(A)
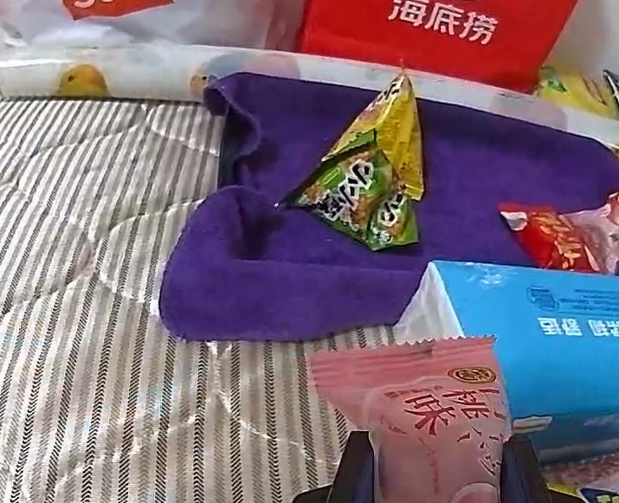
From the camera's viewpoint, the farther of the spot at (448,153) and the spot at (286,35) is the spot at (286,35).
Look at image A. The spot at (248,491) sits 20 cm from the camera.
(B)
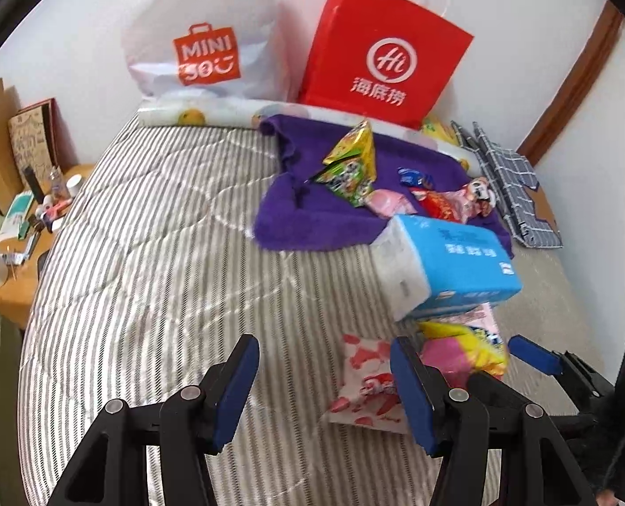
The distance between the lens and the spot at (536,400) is 21 cm.
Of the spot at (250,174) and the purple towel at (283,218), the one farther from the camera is the spot at (250,174).
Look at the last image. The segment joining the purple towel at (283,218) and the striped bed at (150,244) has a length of 13 cm.
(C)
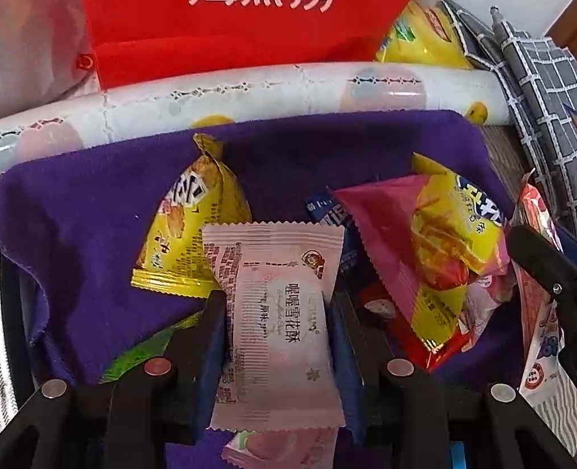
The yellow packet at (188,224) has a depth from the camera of 15 cm.
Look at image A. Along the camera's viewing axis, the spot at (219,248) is 24 cm out.
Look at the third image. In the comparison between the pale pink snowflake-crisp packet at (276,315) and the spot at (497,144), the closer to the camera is the pale pink snowflake-crisp packet at (276,315).
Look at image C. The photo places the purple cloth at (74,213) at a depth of 17 cm.
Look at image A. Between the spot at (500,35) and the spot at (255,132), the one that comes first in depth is the spot at (255,132).
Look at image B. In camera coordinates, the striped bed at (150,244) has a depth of 22 cm.
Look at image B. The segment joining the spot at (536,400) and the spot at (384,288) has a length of 25 cm.
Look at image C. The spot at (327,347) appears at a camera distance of 10 cm.
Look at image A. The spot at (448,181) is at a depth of 38 cm.
